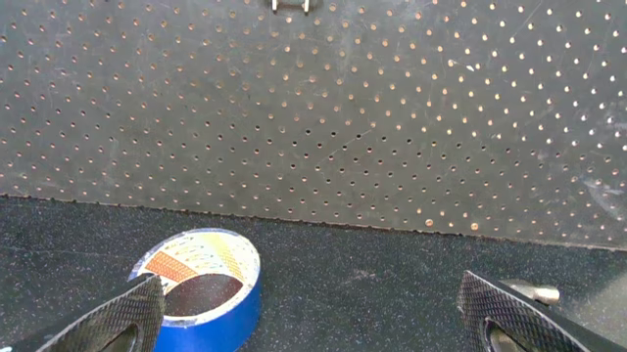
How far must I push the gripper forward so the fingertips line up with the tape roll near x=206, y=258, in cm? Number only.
13.6
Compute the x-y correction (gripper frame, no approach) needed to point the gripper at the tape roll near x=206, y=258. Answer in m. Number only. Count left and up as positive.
(0.094, -0.118)
